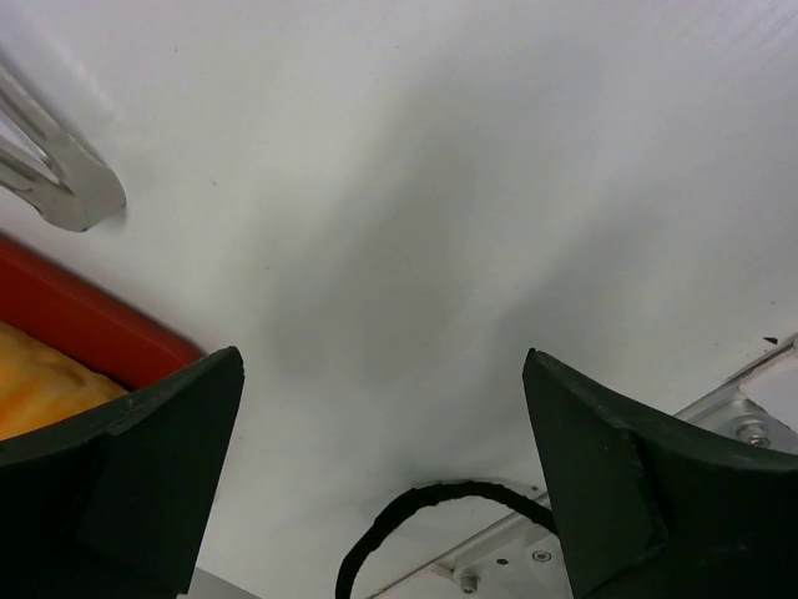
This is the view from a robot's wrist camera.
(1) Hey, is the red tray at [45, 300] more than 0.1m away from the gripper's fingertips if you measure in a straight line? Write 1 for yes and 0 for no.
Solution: 1
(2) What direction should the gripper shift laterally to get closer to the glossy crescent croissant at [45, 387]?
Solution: left
